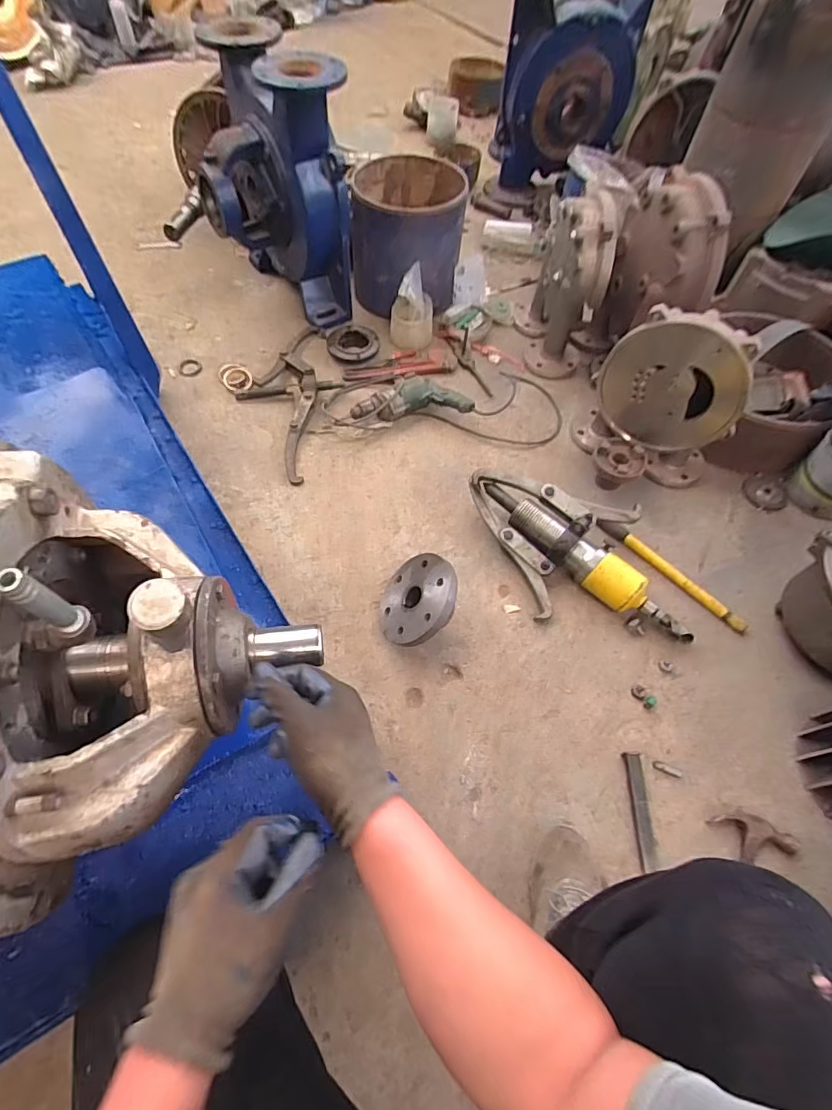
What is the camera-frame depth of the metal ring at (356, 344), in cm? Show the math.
Edges: (326, 343), (379, 343)
Real size parallel to the image plane ≈ 14.9 cm
Size in the image = 379 - 326 = 53 px
Focal length ≈ 500 px
Depth = focal length × real size / size in the image = 500 × 14.9 / 53 = 140.6 cm
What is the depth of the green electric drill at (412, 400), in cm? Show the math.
Edges: (349, 414), (472, 400)
Real size parallel to the image plane ≈ 31.5 cm
Size in the image = √((472 - 349)² + (414 - 400)²) = 124 px
Depth = focal length × real size / size in the image = 500 × 31.5 / 124 = 127.0 cm
